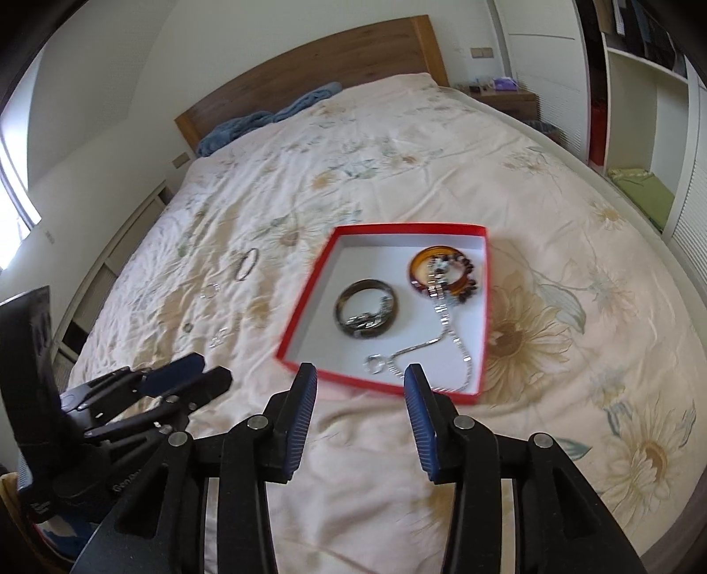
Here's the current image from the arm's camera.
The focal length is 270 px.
Looking through the camera, the spot at pixel <185, 279> is about 49.9cm away.
The actual distance between the spot at pixel <284, 101> and the spot at pixel <171, 139> is close to 99.6cm.
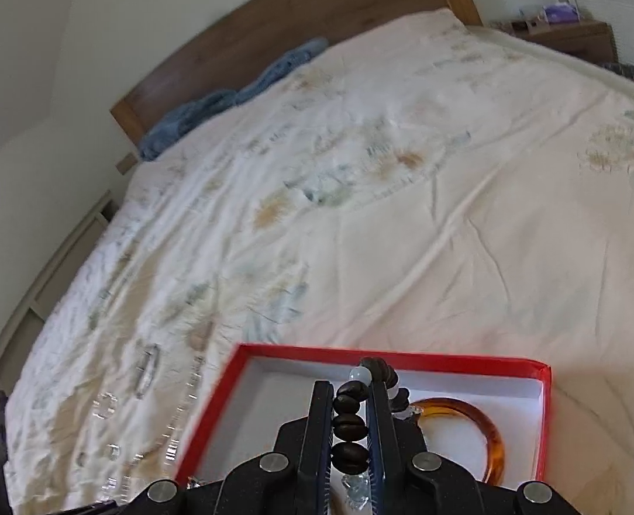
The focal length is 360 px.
Looking through the camera, the spot at pixel <187, 116> is about 139.0cm away.
The actual distance between the spot at pixel <529, 414> and the spot at pixel <486, 429> is close to 2.4cm.
